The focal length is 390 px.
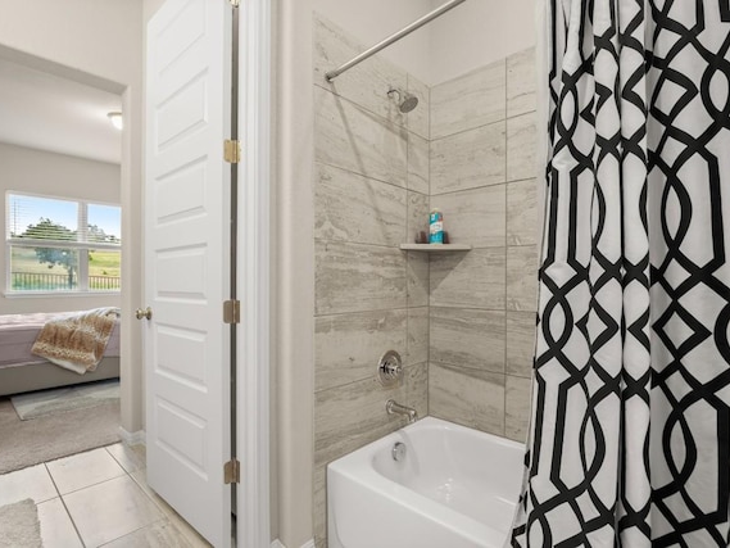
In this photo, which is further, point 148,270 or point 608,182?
point 148,270

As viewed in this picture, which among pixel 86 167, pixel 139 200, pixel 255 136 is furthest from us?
pixel 86 167

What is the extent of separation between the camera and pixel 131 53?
254cm

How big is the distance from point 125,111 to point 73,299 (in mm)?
4457

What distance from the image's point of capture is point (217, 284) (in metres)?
1.54

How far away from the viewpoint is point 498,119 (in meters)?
1.88

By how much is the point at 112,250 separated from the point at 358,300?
5.95 m

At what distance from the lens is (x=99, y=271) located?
6065mm

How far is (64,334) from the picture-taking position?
3617 mm

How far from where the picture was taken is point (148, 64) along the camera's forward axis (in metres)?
2.07

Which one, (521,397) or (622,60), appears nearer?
(622,60)

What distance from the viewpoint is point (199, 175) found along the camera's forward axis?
1.66m

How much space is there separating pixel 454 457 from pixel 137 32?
127 inches

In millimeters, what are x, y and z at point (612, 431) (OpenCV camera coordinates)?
(472, 300, 726)

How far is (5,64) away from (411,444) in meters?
4.29

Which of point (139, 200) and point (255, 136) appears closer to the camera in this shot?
point (255, 136)

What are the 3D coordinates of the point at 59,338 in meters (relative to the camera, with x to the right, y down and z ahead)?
(-2.78, 0.59, 3.59)

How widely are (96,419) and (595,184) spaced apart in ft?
11.7

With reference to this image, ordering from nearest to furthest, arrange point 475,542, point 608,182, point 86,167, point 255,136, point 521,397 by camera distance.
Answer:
point 608,182, point 475,542, point 255,136, point 521,397, point 86,167

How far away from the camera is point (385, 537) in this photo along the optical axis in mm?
1327

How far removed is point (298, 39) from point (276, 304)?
1.03 metres

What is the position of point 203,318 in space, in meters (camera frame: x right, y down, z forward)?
(-0.67, 0.19, 1.62)

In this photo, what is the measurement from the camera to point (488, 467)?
1.81 meters
